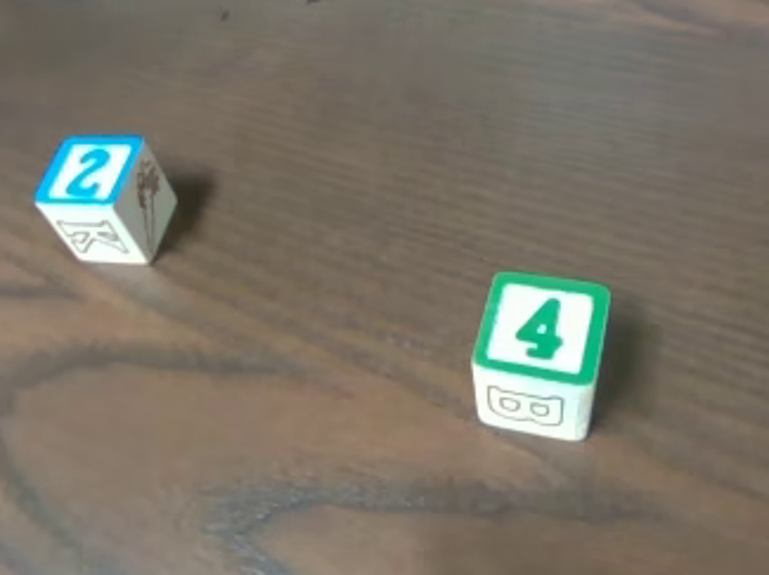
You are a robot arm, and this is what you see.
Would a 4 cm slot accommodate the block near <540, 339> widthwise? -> Yes.
